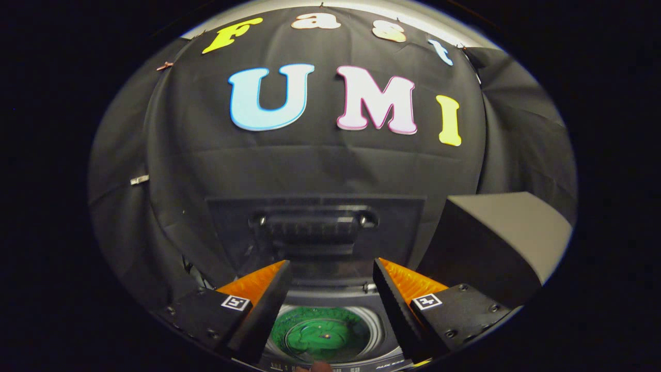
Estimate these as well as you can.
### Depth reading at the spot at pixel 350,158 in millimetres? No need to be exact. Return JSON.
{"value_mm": 608}

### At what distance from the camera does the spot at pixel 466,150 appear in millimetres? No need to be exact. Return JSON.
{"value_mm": 660}

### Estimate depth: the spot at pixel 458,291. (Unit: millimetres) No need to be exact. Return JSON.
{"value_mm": 63}

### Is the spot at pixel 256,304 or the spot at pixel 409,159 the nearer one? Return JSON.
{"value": "spot at pixel 256,304"}

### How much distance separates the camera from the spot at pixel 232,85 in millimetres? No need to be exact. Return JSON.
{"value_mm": 427}

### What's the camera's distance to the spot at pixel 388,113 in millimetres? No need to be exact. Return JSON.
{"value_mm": 576}

